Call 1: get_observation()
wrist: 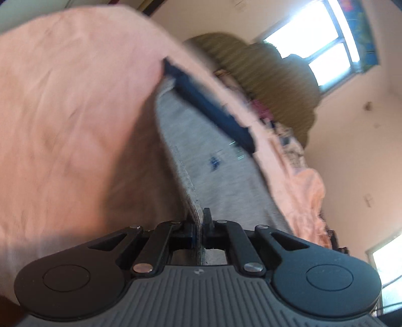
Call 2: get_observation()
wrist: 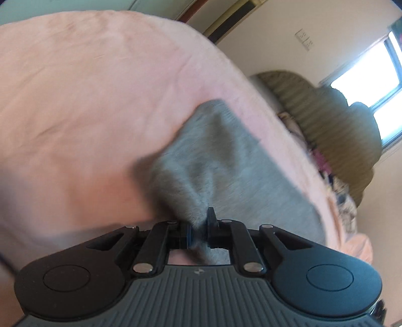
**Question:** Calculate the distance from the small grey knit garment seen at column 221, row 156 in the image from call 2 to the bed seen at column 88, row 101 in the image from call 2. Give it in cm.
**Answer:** 16.1 cm.

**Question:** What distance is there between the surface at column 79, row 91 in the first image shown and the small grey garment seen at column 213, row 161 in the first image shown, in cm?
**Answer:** 23.4 cm.

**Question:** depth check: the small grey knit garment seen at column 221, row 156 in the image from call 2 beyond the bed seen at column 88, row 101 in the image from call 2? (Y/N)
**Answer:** Y.

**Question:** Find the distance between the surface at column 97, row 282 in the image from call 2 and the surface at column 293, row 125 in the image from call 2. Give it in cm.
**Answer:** 144.7 cm.

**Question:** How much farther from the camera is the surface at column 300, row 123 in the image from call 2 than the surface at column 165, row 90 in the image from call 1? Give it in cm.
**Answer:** 107.3 cm.

